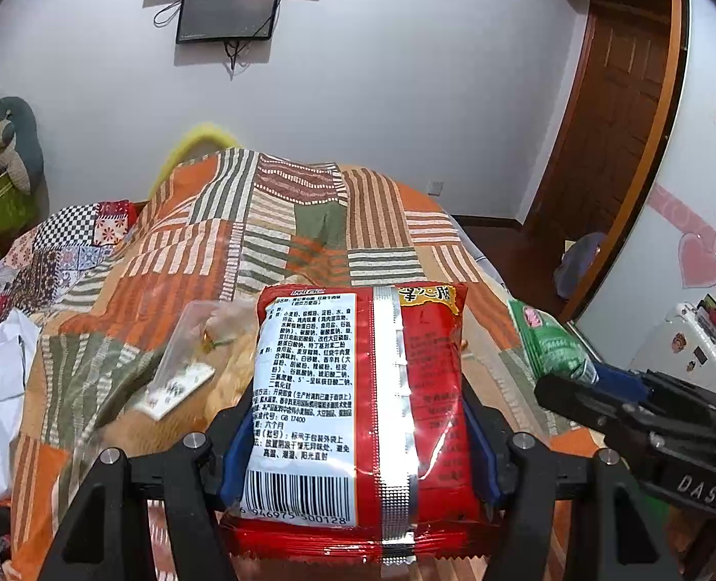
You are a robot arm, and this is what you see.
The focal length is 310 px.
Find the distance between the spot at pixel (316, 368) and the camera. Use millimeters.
92 mm
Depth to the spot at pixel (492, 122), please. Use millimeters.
1578 mm
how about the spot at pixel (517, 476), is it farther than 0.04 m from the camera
yes
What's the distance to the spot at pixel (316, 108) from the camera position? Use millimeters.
1259 mm
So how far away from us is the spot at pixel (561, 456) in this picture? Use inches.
2.6 in
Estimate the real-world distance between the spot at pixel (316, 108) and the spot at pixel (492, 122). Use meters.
1.066 m
